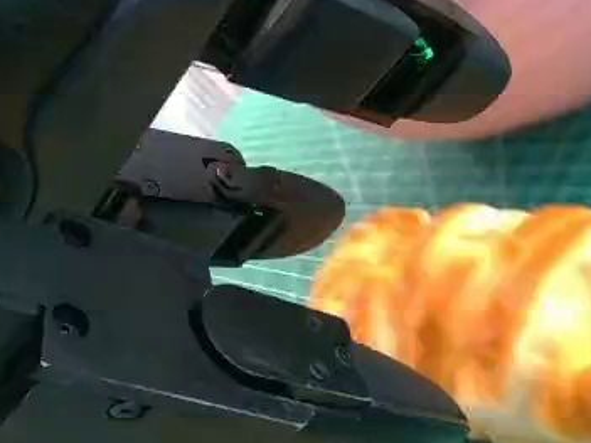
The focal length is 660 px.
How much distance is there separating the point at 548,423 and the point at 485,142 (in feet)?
0.478

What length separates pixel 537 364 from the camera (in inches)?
5.58

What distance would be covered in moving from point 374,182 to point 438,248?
0.137 meters

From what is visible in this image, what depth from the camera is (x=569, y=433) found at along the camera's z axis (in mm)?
139

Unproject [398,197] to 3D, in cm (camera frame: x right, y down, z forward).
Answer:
(4.1, -0.9, 28.0)

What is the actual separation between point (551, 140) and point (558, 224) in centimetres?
9.8

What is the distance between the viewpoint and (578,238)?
150mm

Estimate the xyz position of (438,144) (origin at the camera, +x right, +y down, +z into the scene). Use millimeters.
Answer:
(59, -32, 287)

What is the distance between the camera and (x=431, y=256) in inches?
6.41

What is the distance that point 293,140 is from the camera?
1.250 ft

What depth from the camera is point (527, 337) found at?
14.3 cm

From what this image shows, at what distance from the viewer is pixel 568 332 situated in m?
0.141

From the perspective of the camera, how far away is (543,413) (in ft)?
0.466

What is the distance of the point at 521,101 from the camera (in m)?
0.210

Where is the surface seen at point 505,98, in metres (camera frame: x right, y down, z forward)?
(0.061, -0.036, 0.206)
